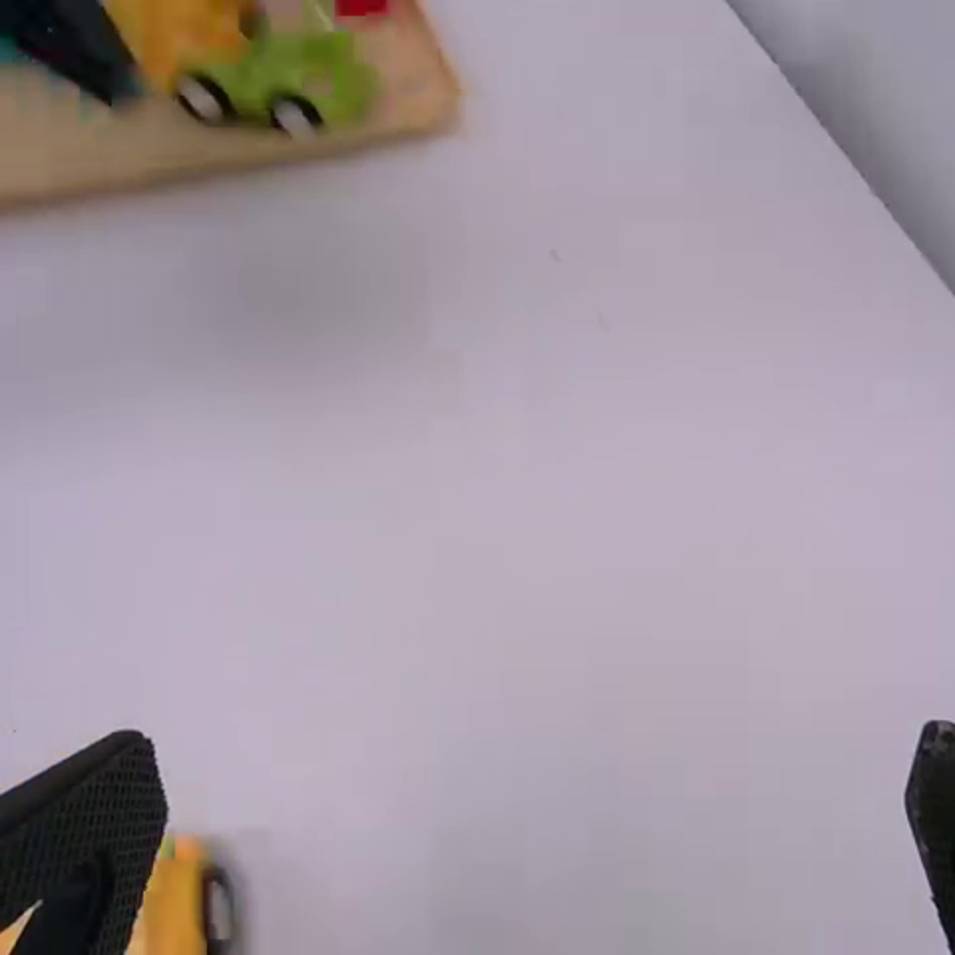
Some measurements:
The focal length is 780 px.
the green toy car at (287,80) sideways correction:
0.12 m to the left
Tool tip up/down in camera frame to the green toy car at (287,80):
up
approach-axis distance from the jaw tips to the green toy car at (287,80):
0.35 m
